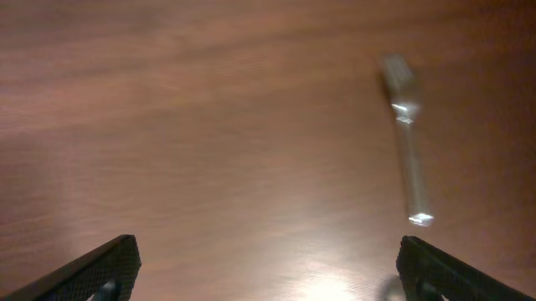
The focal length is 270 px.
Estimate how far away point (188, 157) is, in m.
0.244
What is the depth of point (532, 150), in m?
0.327
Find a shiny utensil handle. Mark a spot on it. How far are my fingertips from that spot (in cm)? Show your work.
Where the fingertips would meet: at (264, 249), depth ≈ 9.5 cm
Shiny utensil handle: at (421, 217), depth ≈ 29.8 cm
Forward = object depth - fingertip depth = 29.8 - 9.5 = 20.3 cm
Right of the fingertips ≈ 17.3 cm
Down from the fingertips ≈ 4.1 cm
Distance = √(forward² + right² + down²) = √(20.3² + 17.3² + 4.1²) = 27.0 cm
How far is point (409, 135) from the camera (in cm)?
29.0
